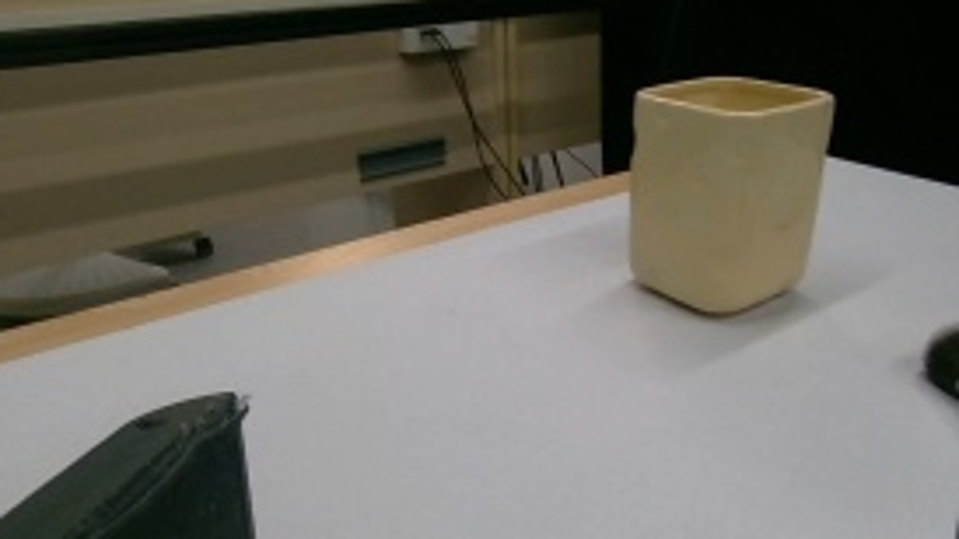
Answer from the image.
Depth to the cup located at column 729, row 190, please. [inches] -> 14.7 in.
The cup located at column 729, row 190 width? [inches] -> Around 3.9 in, I'd say.
